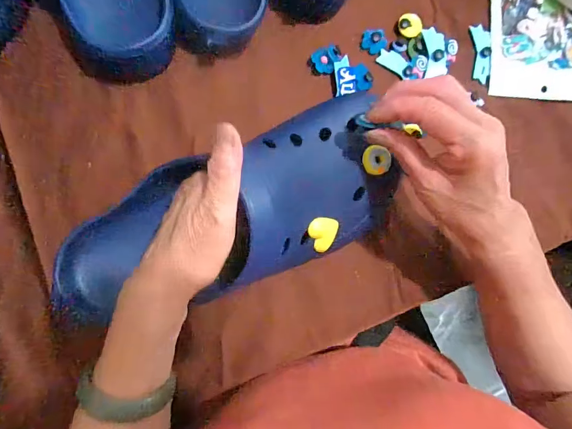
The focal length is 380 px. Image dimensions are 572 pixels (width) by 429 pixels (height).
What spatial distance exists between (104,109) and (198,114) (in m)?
0.082

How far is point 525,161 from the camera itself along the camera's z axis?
0.413m

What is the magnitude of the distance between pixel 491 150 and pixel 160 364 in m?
0.257

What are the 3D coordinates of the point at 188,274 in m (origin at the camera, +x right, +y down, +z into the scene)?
(-0.061, 0.038, 0.235)

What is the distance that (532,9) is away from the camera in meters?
0.403

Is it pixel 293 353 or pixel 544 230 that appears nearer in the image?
pixel 293 353

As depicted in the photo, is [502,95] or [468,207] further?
[502,95]

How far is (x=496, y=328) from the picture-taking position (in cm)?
32.8

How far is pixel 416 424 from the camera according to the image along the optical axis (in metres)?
0.231

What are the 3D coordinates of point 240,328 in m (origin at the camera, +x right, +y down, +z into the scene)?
(-0.040, 0.102, 0.338)

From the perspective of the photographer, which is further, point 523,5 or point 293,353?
point 523,5

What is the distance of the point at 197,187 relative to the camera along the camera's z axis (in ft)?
0.804

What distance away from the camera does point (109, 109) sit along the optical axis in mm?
336

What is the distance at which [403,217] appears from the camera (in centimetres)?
35.9

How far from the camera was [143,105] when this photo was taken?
0.345m

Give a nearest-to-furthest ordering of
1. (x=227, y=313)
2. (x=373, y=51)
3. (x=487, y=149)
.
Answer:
(x=487, y=149) → (x=227, y=313) → (x=373, y=51)

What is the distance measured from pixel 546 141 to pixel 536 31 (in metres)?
0.117

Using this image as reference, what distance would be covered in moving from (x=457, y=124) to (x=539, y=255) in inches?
5.37

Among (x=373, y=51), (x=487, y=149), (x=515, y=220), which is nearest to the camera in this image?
(x=487, y=149)

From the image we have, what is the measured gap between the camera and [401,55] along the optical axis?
1.265 ft

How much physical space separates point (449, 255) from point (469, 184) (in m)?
0.138

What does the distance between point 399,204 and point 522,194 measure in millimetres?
164

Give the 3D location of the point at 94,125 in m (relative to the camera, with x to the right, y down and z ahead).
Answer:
(-0.171, -0.080, 0.338)
